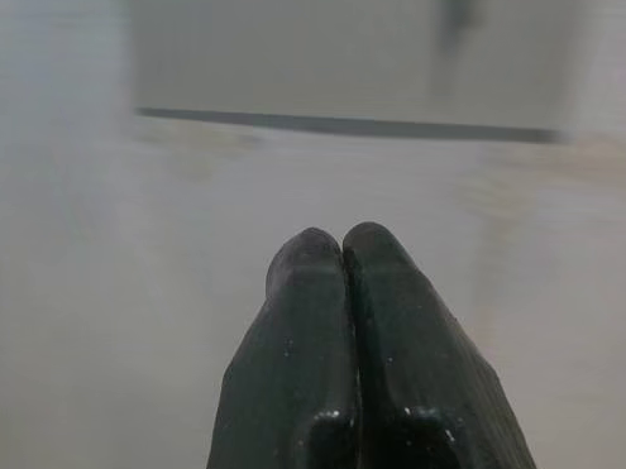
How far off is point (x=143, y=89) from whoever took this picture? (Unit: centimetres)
35.1 cm.
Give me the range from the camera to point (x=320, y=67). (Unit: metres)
That's 0.313 m.
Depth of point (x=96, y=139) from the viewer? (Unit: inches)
14.9 in, roughly.
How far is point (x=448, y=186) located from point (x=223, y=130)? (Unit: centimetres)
Approximately 15.5 cm.
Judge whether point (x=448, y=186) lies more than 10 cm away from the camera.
Yep.
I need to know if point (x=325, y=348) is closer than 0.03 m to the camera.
Nope.
